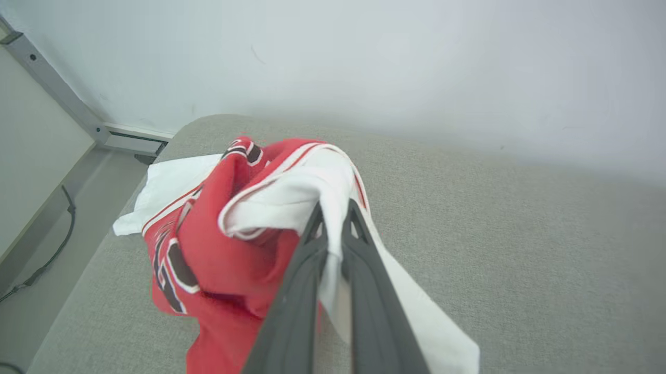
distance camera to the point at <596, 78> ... 14.3 in
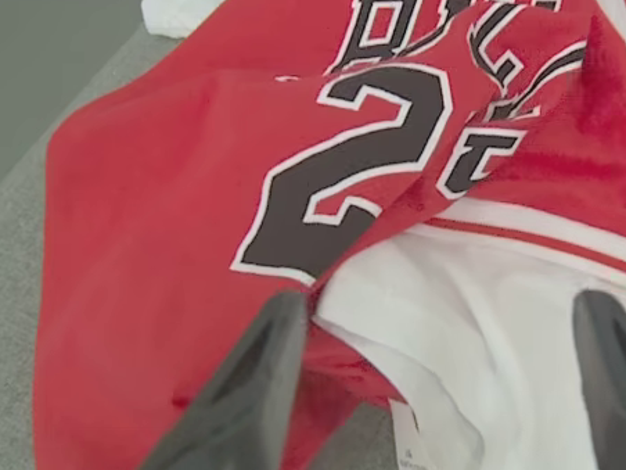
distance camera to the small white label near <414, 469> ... 7.7 in
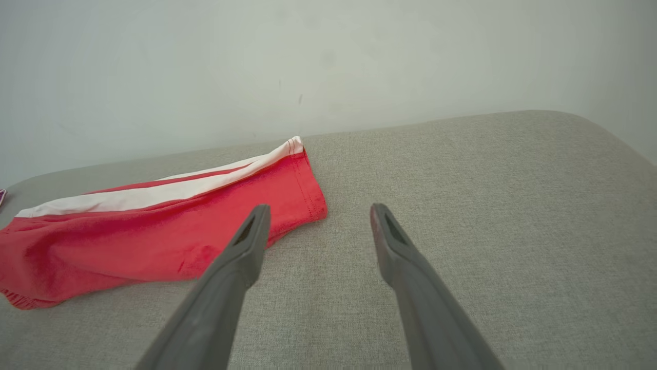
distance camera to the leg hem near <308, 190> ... 9.3 in
